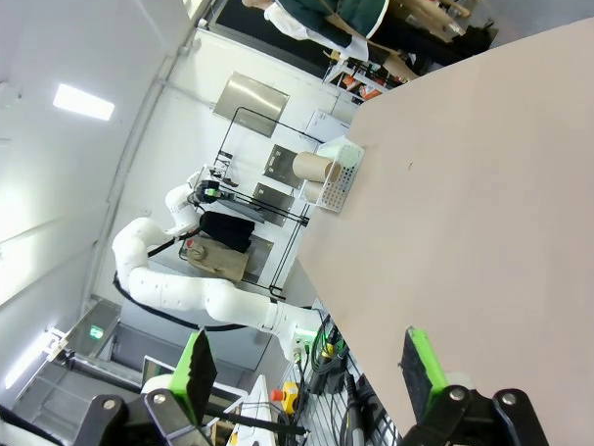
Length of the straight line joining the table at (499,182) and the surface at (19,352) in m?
Roughly 3.96 m
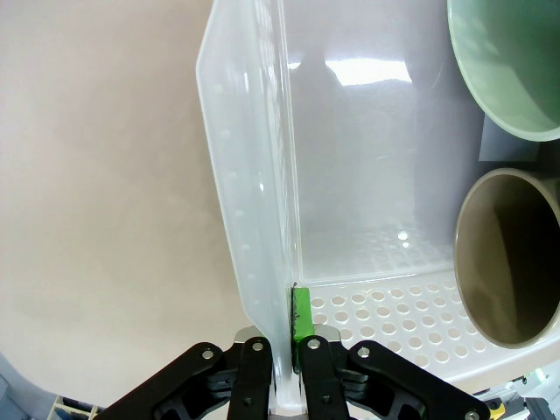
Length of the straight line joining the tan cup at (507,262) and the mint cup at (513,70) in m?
Roughly 0.12 m
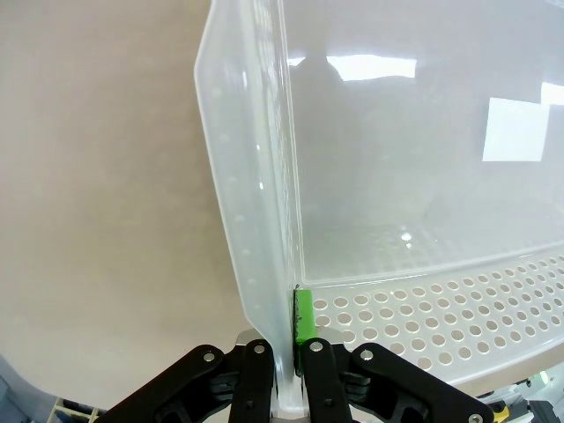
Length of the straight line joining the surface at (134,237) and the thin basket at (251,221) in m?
Roughly 0.12 m
